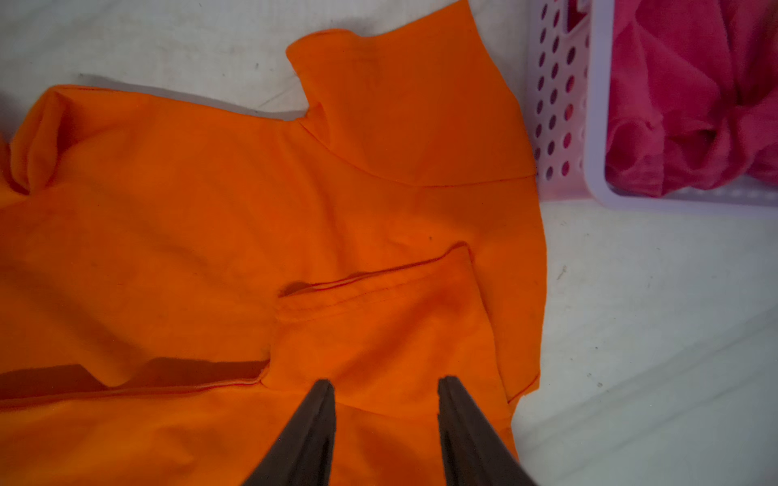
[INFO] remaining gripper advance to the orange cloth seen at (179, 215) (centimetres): 12
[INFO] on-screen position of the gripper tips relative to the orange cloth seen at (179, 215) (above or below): below
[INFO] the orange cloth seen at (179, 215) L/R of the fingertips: left
